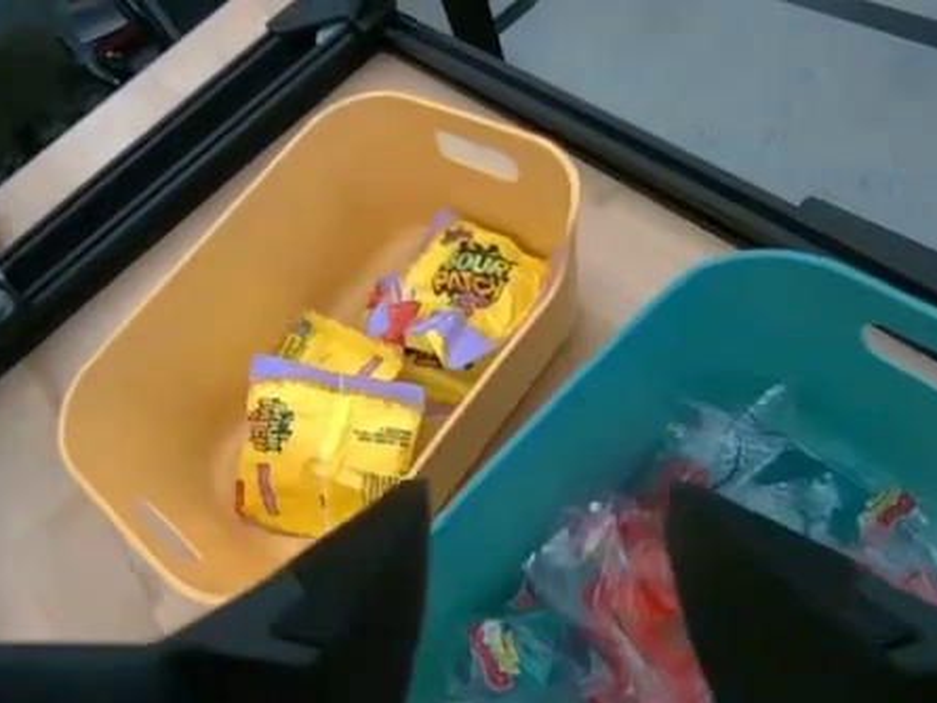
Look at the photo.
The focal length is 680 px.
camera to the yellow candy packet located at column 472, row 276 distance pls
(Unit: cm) 30.7 cm
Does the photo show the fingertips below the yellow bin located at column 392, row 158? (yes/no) yes
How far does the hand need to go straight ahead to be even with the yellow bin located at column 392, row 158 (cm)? 24.6 cm
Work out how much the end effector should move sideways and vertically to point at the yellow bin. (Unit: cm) 5.5 cm left and 4.2 cm up
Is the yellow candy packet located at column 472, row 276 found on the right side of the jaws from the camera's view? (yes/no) no
